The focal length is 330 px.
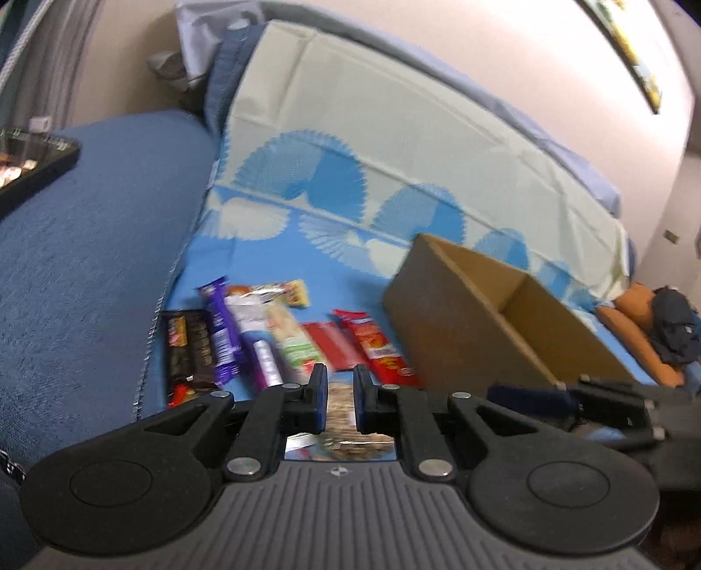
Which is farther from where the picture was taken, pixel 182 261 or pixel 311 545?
pixel 182 261

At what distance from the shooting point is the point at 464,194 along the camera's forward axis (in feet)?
2.473

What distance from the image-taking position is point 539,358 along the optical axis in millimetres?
505

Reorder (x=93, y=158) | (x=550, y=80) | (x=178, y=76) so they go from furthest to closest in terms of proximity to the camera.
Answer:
1. (x=550, y=80)
2. (x=178, y=76)
3. (x=93, y=158)

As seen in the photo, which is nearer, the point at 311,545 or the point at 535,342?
the point at 311,545

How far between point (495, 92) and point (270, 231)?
0.803 metres

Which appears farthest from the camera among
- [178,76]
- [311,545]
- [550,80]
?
[550,80]

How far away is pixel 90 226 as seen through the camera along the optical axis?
0.136 m

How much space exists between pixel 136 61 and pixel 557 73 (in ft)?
4.355

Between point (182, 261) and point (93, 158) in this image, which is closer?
point (93, 158)

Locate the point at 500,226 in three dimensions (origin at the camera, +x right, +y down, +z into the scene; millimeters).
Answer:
(443, -184, 822)

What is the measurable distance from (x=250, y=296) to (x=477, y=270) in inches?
15.14

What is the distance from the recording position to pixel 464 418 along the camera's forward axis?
0.078 meters

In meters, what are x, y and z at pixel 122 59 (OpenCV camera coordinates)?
(-0.560, -0.598, 0.526)

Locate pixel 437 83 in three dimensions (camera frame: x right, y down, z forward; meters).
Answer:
(0.225, -0.491, 0.630)

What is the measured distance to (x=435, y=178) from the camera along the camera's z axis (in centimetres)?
71.4

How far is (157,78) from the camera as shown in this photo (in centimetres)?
56.9

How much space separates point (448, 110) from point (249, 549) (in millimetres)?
823

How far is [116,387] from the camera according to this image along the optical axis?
138 millimetres

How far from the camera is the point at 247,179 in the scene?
592 millimetres

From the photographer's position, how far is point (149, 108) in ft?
2.033

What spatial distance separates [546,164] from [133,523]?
3.598ft

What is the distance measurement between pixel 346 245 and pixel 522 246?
0.583 m
